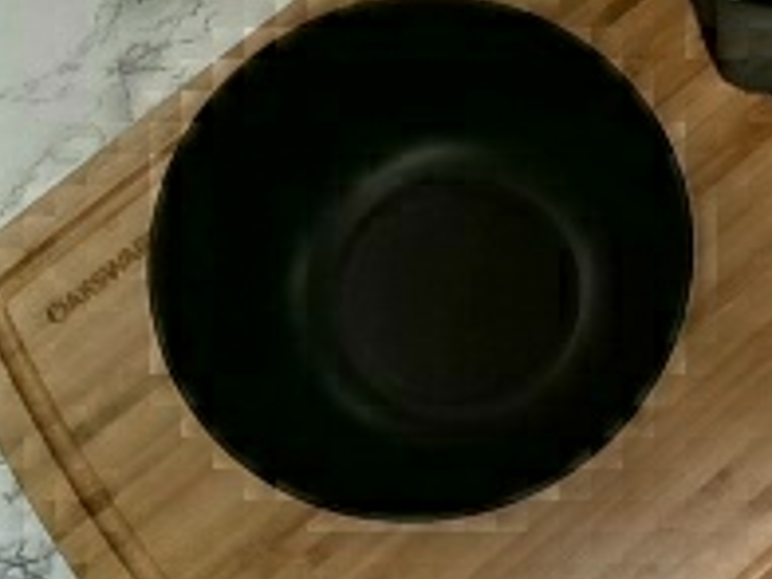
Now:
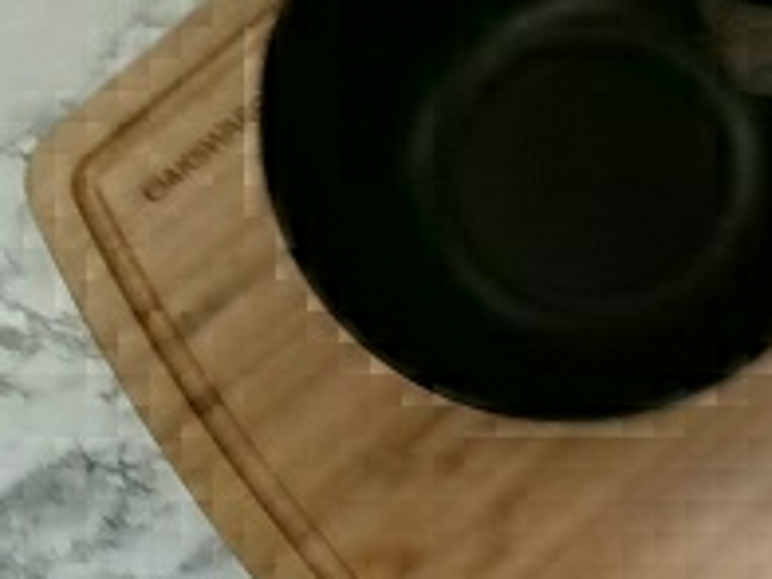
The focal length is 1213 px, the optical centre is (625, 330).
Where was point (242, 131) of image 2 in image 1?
[139, 260]
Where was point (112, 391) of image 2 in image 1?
[13, 493]
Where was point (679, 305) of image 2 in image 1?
[524, 411]
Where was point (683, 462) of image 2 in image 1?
[526, 550]
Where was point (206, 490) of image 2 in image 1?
out of view
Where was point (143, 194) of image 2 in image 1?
[47, 316]
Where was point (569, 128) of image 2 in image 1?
[430, 255]
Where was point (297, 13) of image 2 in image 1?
[183, 164]
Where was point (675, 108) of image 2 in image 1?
[523, 238]
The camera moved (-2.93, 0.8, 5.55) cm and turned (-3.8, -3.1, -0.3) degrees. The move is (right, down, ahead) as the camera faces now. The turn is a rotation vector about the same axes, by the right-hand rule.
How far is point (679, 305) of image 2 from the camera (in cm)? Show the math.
In image 1: (524, 411)
Lens distortion: small
Without the rotation = (524, 411) rotated by (3.8, 3.1, 0.3) degrees = (590, 330)
Parallax in x = 590 - 679 = -89 px
Pixels from centre = 590 - 625 = -35 px
Depth = (focal length * move right - pixels from centre * move ahead) / parallax = (1213 * (-2.93) - (-35) * 5.55) / (-89) = (-3554.09 - (-194.25)) / (-89) = -3359.84 / (-89) = 37.8 cm
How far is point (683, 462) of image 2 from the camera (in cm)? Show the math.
In image 1: (526, 550)
Lens distortion: small
Without the rotation = (526, 550) rotated by (3.8, 3.1, 0.3) degrees = (592, 467)
Parallax in x = 592 - 683 = -91 px
Pixels from centre = 592 - 625 = -33 px
Depth = (focal length * move right - pixels from centre * move ahead) / parallax = (1213 * (-2.93) - (-33) * 5.55) / (-91) = (-3554.09 - (-183.15)) / (-91) = -3370.94 / (-91) = 37.0 cm
